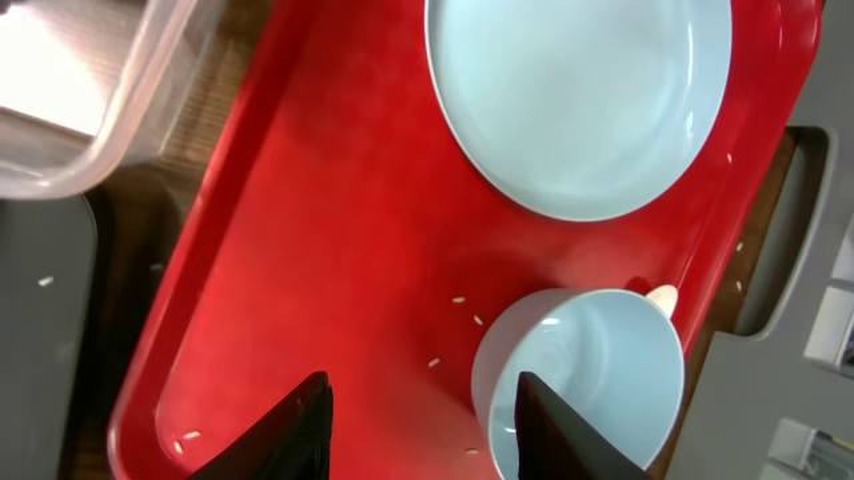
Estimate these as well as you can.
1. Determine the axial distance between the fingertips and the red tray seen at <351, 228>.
Roughly 12.2 centimeters.
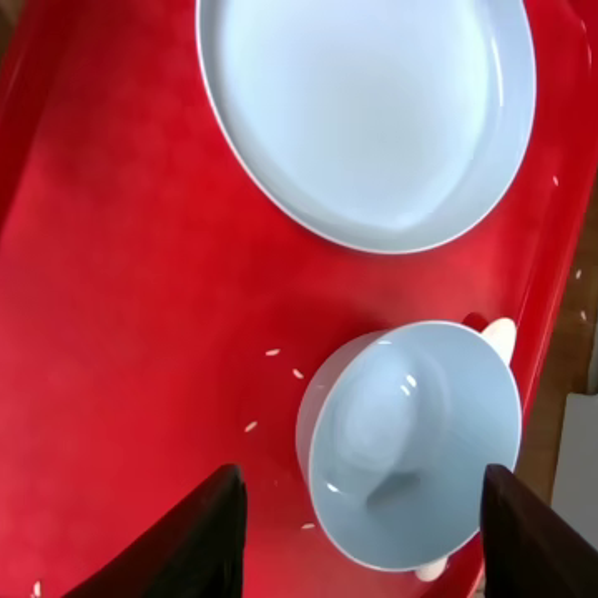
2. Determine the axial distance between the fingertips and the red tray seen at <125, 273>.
Roughly 13.7 centimeters.
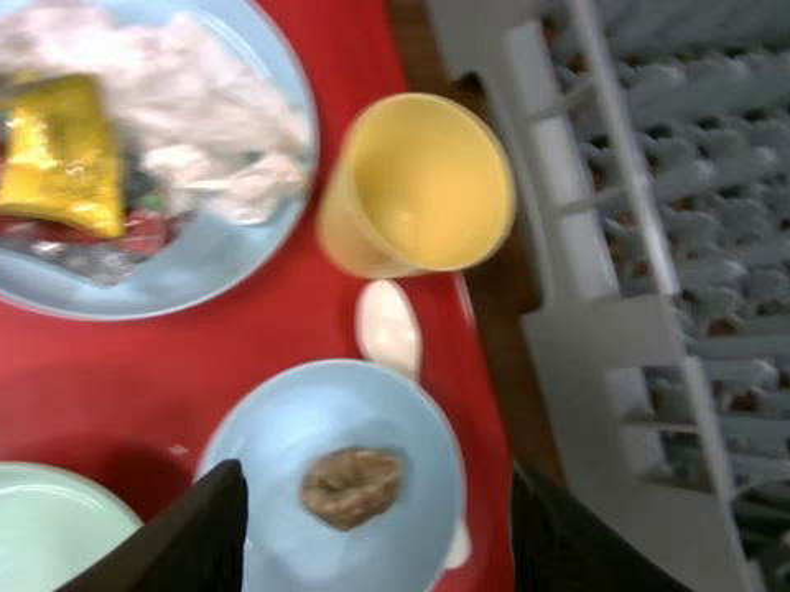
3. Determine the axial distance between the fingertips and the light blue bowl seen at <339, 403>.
Roughly 15.2 centimeters.
